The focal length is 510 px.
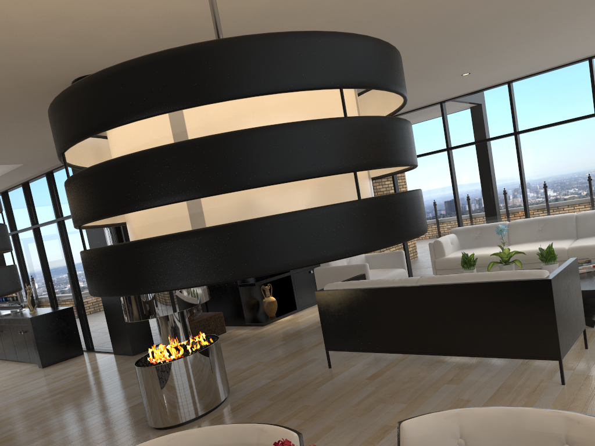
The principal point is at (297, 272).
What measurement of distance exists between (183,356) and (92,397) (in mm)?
1855

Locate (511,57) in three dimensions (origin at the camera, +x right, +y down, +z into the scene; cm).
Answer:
(234, -235, 563)

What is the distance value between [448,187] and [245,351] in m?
4.13

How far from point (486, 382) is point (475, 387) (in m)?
0.11

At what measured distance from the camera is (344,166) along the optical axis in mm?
599

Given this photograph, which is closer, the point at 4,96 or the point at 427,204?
the point at 4,96

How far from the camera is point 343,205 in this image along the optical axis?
0.60 m

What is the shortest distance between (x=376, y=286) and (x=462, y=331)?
0.81 m

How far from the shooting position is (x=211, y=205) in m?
0.64

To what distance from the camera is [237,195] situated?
0.64m

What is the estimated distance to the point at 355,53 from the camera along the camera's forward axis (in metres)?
0.61

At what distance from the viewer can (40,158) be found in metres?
6.41

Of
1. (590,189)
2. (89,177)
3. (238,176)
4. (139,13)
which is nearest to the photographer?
(238,176)

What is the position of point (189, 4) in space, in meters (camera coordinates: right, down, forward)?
(-0.61, -1.50, 2.88)

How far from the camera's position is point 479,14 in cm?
396

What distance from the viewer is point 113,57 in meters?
3.46

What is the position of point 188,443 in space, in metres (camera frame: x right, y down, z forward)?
(-0.38, 0.59, 1.77)

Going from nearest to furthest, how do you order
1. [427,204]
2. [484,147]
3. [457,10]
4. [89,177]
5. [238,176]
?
[238,176] → [89,177] → [457,10] → [484,147] → [427,204]

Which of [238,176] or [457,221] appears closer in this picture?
[238,176]

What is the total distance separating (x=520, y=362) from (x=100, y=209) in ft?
13.4

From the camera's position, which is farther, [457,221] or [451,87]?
[457,221]

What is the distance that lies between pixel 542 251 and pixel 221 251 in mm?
5446

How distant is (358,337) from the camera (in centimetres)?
455
